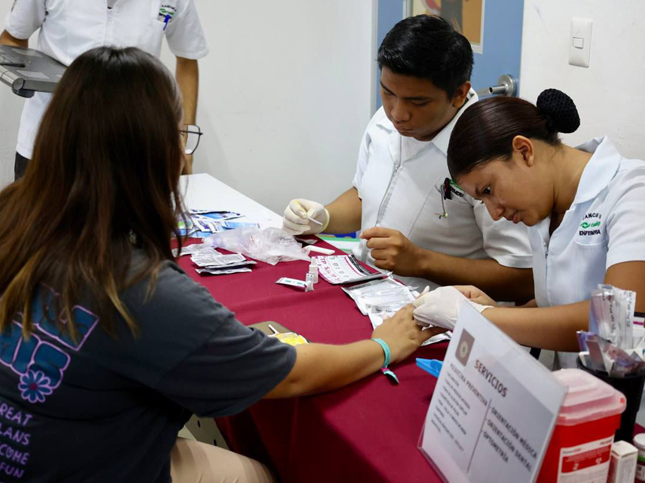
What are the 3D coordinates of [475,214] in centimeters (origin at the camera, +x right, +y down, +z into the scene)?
(41, -7, 183)

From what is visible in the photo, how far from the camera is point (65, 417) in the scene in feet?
3.20

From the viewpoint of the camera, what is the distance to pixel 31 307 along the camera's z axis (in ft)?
3.13

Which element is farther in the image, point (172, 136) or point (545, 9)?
point (545, 9)

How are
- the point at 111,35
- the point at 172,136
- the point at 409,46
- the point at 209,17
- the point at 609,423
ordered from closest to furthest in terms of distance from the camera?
the point at 609,423
the point at 172,136
the point at 409,46
the point at 111,35
the point at 209,17

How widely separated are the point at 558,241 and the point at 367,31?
2492 mm

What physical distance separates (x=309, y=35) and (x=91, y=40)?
1.33m

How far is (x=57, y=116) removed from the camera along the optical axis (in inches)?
40.1

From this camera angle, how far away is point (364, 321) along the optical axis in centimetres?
154

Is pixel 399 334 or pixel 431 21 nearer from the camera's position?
pixel 399 334

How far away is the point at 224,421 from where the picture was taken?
1587 millimetres

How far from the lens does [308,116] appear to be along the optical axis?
369cm

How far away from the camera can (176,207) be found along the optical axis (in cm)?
111

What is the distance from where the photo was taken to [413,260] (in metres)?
1.80

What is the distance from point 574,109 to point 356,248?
953 millimetres

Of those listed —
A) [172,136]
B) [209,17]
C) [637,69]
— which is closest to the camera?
[172,136]

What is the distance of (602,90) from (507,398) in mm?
1617

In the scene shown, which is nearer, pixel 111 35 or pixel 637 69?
pixel 637 69

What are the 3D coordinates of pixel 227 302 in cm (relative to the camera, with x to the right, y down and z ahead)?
(-23, 15, 165)

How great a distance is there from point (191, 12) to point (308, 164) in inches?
47.6

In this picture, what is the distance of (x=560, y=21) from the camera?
90.9 inches

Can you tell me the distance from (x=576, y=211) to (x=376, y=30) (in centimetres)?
245

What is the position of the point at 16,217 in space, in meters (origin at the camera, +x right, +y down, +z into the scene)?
(-0.47, -0.04, 1.04)
